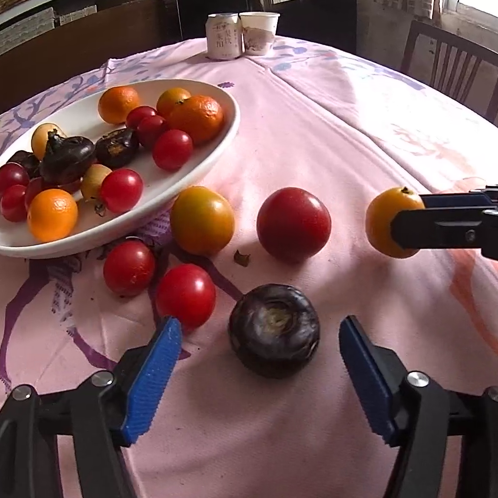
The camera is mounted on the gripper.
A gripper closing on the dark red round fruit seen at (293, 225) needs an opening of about 0.039m.
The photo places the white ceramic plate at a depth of 0.164m.
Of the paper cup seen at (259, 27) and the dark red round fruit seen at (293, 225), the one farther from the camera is the paper cup.
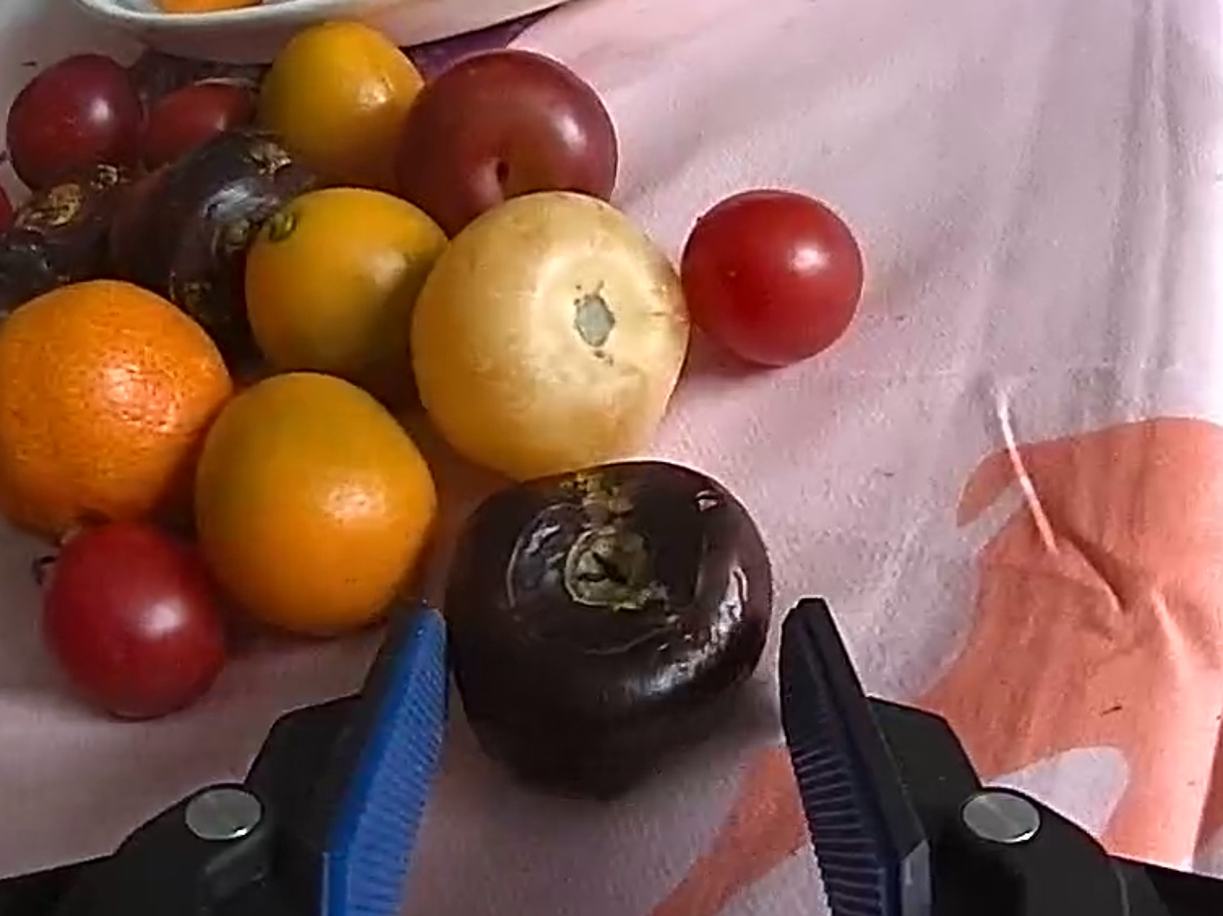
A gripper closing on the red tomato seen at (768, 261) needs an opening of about 0.028m.
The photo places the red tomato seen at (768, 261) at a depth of 0.150m.
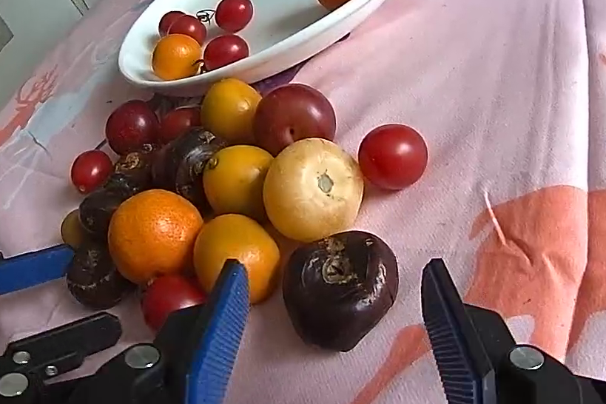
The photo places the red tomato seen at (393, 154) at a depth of 0.187m.
